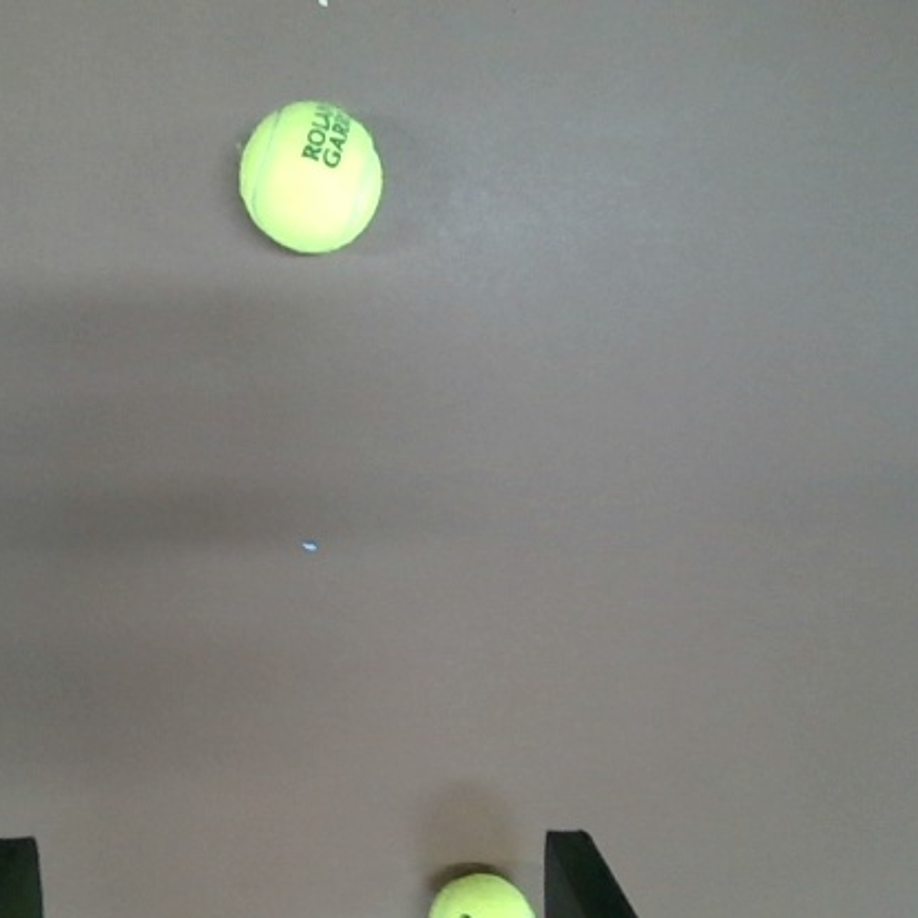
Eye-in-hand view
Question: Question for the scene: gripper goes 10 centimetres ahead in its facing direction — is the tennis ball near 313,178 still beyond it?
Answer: Yes

